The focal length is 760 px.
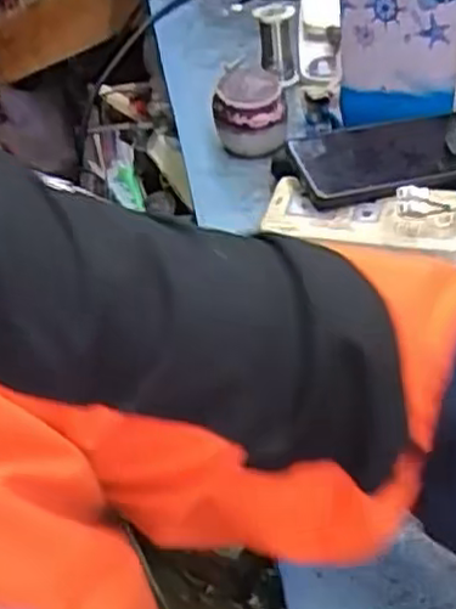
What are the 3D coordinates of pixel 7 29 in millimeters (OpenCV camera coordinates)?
(-349, -431, 1426)

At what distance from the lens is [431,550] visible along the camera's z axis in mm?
397

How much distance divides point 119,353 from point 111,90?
31.56 inches

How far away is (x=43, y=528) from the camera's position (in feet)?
0.754

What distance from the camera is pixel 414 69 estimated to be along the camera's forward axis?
2.171 feet

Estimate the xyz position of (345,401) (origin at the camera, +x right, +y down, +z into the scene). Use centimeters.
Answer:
(4.1, 3.4, 26.0)

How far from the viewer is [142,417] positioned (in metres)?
0.248

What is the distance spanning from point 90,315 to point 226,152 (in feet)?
1.680

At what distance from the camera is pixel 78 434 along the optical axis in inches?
9.76

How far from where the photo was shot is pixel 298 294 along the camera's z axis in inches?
10.32

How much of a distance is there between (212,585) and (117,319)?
44.35 inches

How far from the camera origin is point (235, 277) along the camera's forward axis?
0.263m

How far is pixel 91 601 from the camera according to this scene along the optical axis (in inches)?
10.09

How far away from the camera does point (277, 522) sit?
287 mm

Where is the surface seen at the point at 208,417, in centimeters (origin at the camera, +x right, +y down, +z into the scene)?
(-0.6, 3.9, 25.6)
